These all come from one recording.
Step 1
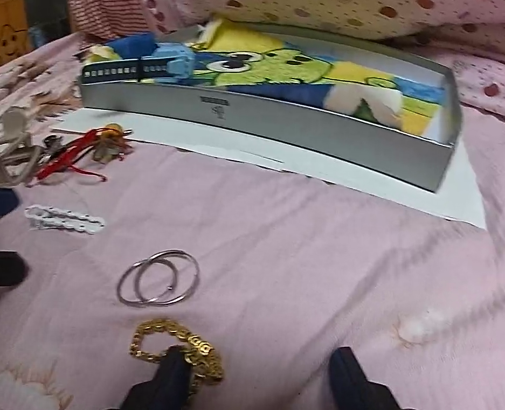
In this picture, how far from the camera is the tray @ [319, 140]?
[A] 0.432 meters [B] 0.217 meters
B
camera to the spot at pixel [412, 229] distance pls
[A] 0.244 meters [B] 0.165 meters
B
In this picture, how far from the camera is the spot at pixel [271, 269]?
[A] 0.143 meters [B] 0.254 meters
A
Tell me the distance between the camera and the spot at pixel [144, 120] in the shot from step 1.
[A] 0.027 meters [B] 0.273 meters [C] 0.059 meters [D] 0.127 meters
B
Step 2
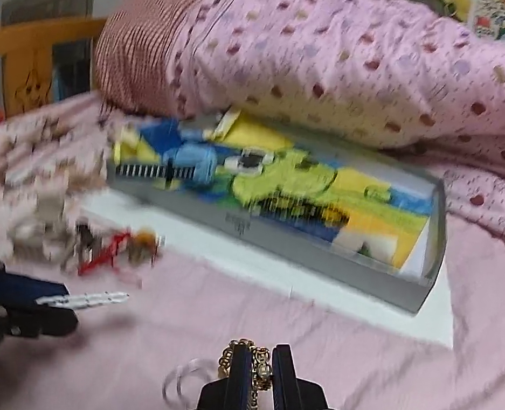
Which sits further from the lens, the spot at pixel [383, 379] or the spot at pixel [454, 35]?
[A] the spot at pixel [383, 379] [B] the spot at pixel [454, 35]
B
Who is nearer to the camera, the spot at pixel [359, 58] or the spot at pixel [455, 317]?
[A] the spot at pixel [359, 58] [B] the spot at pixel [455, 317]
B
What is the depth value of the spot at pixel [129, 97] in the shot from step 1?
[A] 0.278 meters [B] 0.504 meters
A
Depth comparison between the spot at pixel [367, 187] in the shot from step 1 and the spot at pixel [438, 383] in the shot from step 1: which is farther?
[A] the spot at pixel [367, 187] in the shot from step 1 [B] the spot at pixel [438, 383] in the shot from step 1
A
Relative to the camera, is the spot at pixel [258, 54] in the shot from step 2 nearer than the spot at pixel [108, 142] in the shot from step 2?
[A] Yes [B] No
A
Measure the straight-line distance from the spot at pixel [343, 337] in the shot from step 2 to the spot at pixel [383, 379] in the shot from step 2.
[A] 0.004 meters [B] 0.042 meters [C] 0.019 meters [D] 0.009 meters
B
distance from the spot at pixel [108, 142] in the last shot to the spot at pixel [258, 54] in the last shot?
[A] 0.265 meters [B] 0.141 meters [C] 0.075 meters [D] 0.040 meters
A
